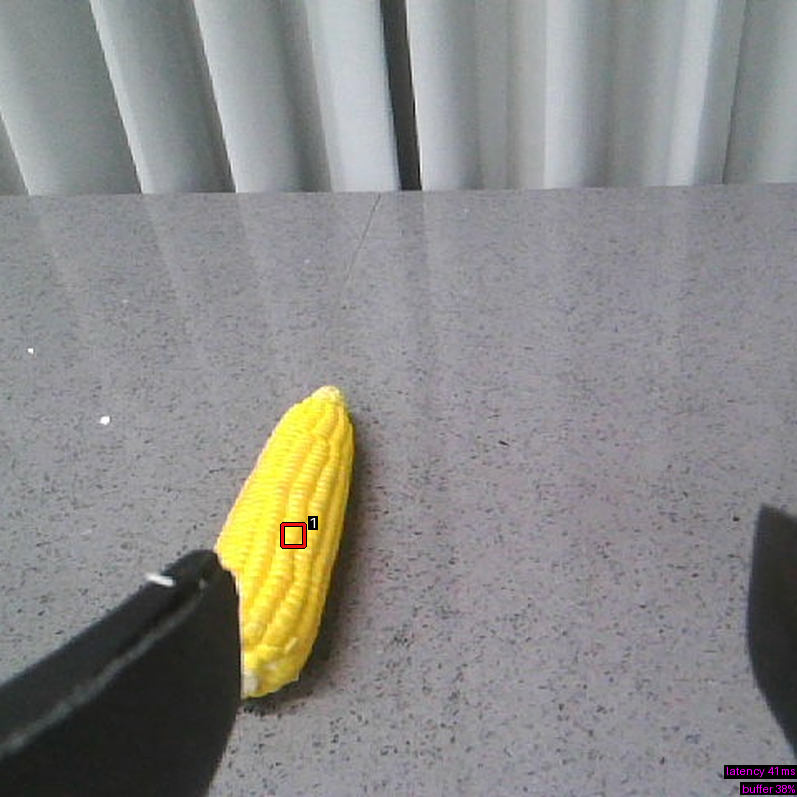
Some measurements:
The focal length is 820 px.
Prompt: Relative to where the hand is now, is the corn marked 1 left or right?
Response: Left.

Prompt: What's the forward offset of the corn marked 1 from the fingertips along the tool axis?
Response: Around 0.190 m.

